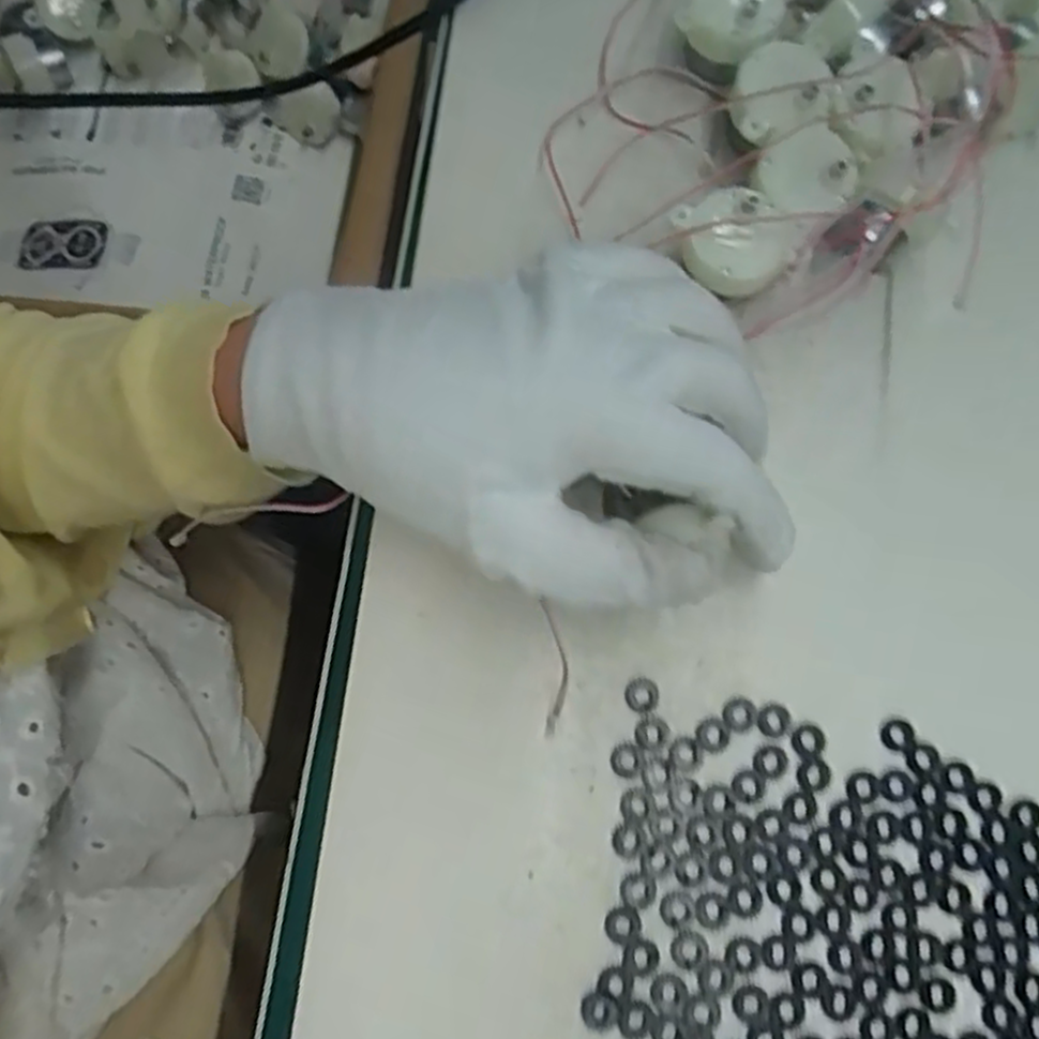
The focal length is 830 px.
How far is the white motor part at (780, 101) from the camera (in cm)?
27.3
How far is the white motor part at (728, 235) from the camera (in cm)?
26.3
